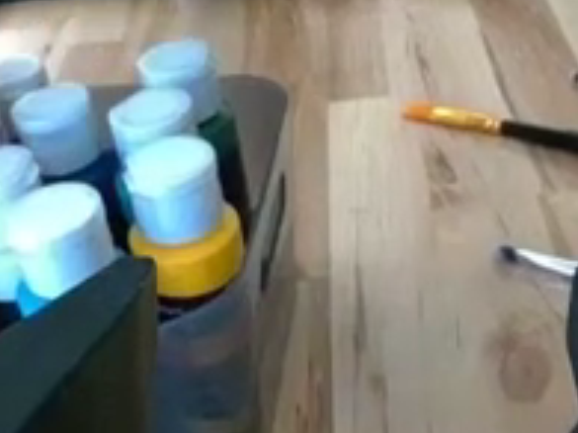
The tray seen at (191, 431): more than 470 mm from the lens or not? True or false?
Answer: false
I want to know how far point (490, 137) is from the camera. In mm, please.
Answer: around 444 mm
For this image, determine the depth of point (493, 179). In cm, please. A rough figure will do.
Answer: around 42 cm
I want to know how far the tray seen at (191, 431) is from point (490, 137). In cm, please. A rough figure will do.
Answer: around 23 cm
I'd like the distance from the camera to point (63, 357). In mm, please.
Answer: around 81 mm
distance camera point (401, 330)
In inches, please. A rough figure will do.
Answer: around 14 in
